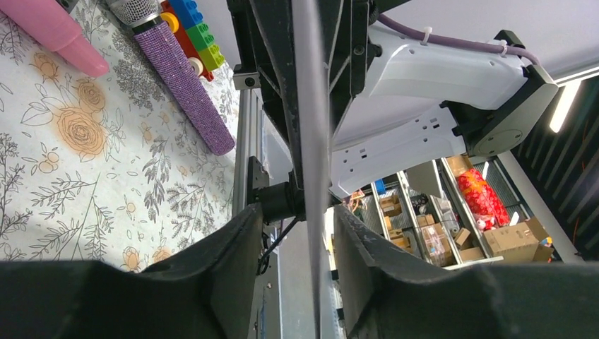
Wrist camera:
less depth (pixel (19,157) vs pixel (184,227)):
pixel (19,157)
estimated 3D distance, pixel (141,33) to pixel (19,157):
20.0 cm
pixel (571,249) camera depth:
346.9 cm
distance from pixel (571,249) to pixel (184,227):
458.3 cm
distance camera to pixel (283,78):
12.1 cm
depth at pixel (306,104):
11.5 cm
proximity winner pixel (500,200) vs pixel (141,33):
pixel (141,33)
